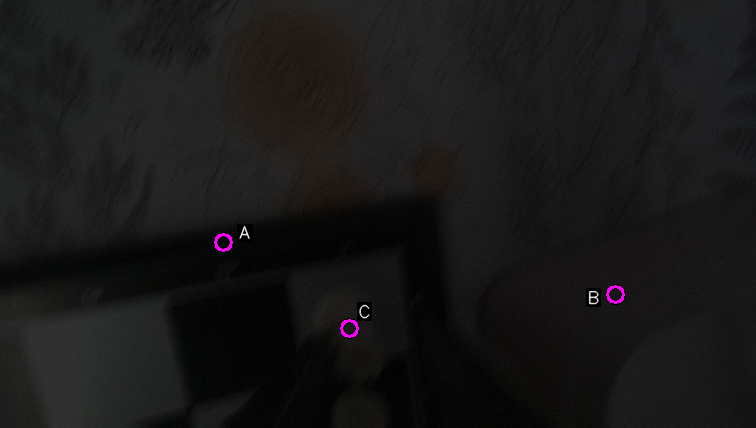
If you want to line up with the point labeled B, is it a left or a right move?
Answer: right
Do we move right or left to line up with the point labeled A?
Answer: left
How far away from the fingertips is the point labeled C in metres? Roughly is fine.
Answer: 0.01 metres
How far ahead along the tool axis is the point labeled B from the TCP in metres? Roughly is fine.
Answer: 0.02 metres
